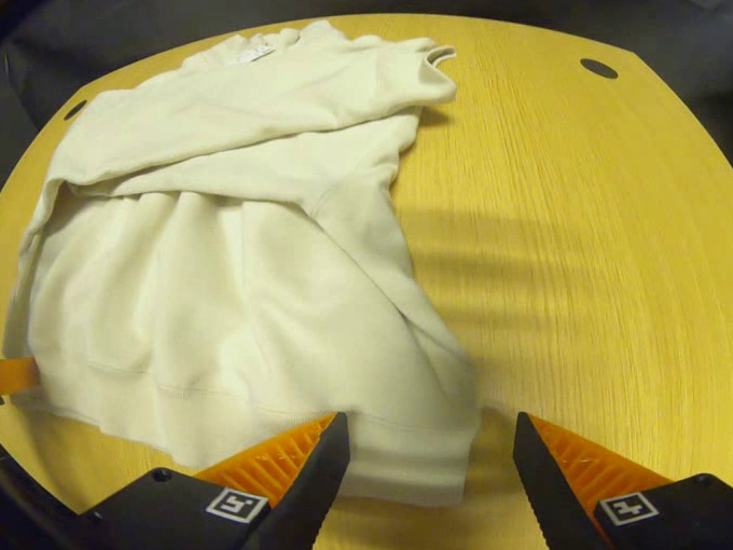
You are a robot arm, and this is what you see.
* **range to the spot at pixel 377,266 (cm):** 17
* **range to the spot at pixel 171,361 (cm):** 16
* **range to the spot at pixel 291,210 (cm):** 19
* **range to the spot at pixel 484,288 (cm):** 18
